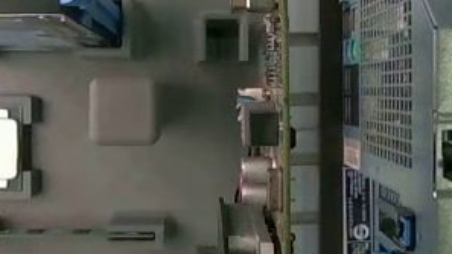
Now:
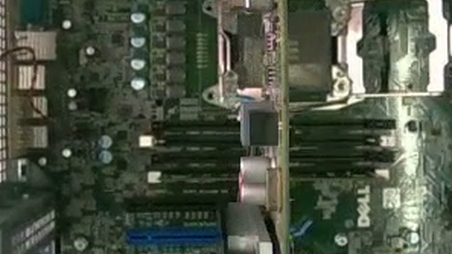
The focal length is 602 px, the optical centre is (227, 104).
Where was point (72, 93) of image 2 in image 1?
hidden
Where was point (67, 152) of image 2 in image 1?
hidden
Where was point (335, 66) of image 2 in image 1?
out of view
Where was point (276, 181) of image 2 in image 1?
moved
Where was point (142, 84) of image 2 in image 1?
out of view
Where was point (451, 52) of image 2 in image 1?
out of view
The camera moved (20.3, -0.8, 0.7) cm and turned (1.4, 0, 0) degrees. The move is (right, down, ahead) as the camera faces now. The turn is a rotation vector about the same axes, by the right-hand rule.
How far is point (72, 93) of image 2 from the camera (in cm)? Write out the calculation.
Match in image 1: hidden, so can't triangulate
Depth ≈ 36.4 cm
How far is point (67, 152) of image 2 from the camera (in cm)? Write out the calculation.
Match in image 1: hidden, so can't triangulate
Depth ≈ 36.5 cm
